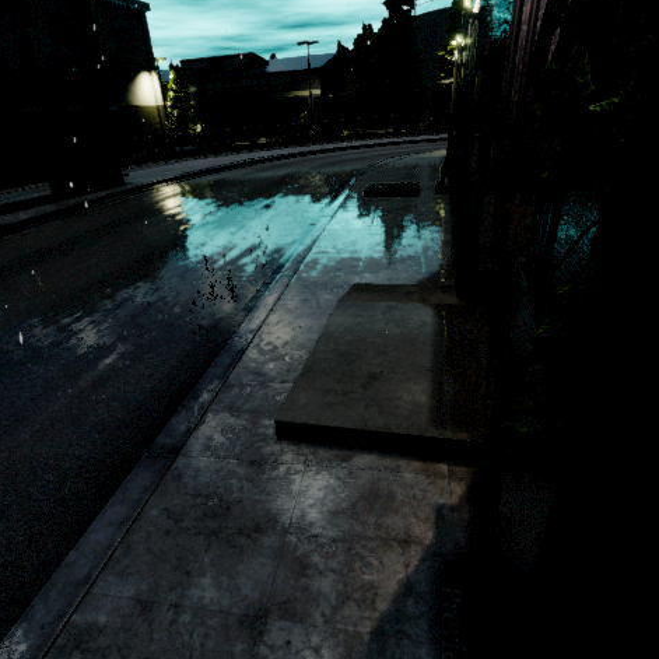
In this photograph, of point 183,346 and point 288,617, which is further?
point 183,346

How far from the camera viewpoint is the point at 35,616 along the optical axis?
2.69m

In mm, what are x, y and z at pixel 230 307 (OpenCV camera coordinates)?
(-1864, -399, 8361)

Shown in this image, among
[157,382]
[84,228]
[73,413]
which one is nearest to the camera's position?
[73,413]

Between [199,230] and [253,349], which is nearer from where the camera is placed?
[253,349]

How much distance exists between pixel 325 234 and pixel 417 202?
16.2 feet

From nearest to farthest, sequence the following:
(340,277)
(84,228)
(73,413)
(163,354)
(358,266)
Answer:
(73,413)
(163,354)
(340,277)
(358,266)
(84,228)

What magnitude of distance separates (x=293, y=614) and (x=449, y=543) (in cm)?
123

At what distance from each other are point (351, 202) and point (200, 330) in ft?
33.7

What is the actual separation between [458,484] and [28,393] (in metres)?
5.56

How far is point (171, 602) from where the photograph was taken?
2.79 meters

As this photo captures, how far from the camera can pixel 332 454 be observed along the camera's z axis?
410cm

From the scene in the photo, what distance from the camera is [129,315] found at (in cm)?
820

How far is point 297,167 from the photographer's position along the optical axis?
101 feet

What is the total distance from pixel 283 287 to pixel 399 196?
385 inches

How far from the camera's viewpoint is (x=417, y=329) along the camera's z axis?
5959 mm

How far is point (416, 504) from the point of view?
3.51m

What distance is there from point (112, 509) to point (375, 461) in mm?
2284

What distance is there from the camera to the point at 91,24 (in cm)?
4829

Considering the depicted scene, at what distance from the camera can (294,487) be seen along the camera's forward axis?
3.72 meters

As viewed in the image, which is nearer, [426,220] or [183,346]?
[183,346]

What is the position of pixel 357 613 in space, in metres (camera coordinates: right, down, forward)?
(0.18, 1.80, 2.70)

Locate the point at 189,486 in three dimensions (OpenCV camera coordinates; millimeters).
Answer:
(-1230, 1377, 3769)
